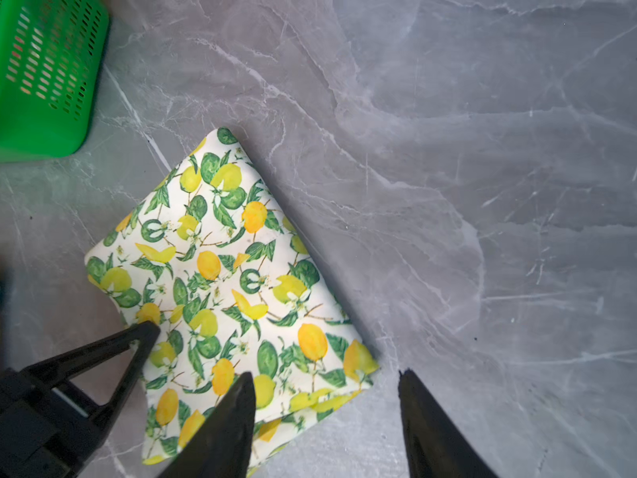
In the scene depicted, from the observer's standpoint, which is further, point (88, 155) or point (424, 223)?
point (88, 155)

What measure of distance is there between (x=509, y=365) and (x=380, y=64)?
0.237 meters

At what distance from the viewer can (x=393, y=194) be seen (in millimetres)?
211

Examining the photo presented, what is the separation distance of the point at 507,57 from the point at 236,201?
23.7cm

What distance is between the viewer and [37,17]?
0.886ft

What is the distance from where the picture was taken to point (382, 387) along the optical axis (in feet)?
0.636

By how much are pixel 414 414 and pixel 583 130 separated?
217 millimetres

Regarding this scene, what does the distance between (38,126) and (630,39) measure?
519 millimetres

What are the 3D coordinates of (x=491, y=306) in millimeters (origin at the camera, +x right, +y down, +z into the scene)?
(118, 43, 179)

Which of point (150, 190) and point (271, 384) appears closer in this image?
point (271, 384)

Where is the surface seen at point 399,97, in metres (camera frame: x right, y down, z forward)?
(0.068, -0.111, 0.221)

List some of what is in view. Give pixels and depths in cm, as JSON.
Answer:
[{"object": "green perforated basket", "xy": [37, 83], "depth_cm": 27.6}]

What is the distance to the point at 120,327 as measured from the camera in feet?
0.910

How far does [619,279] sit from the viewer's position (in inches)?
6.29

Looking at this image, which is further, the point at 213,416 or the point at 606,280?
the point at 606,280

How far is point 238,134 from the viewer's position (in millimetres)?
267

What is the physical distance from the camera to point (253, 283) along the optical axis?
216 millimetres

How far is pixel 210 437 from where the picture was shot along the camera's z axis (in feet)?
0.223
